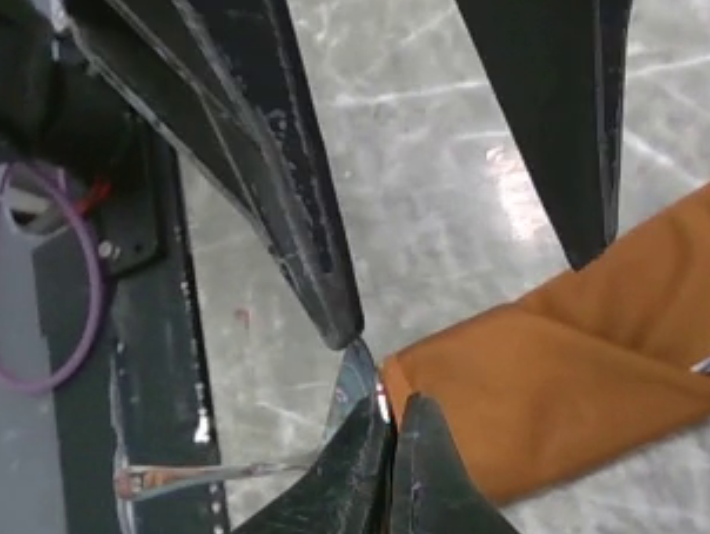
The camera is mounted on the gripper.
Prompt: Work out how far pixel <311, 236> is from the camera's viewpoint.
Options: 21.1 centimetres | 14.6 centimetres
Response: 14.6 centimetres

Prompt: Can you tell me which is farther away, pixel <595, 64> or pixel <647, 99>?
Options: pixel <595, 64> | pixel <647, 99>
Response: pixel <647, 99>

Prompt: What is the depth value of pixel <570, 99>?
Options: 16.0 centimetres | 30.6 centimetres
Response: 16.0 centimetres

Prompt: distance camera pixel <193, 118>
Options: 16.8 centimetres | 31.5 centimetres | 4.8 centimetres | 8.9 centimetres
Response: 16.8 centimetres

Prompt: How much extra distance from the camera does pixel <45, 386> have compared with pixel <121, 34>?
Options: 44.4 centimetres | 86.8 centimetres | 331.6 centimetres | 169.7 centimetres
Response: 44.4 centimetres

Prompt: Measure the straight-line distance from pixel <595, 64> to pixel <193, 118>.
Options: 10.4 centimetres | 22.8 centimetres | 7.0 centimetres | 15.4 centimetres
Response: 7.0 centimetres

